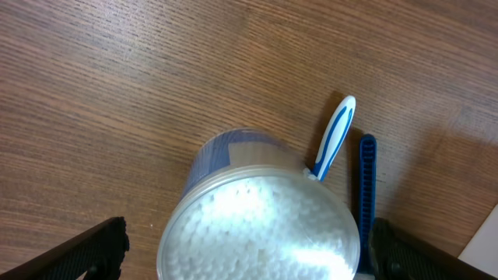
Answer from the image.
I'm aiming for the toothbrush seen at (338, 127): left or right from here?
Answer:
Right.
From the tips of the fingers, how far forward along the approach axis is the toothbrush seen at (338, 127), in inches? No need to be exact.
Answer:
~3 in.
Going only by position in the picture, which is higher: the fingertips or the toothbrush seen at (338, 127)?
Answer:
The toothbrush seen at (338, 127).
